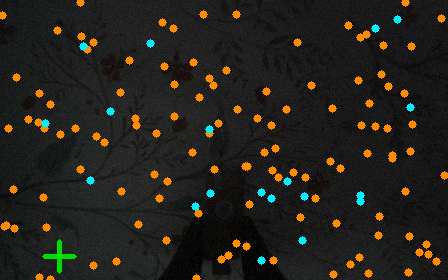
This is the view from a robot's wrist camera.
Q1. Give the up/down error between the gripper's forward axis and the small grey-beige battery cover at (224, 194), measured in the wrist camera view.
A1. Approximately 1.6 cm up.

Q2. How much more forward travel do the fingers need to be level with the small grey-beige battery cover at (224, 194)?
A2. 0.7 cm or so.

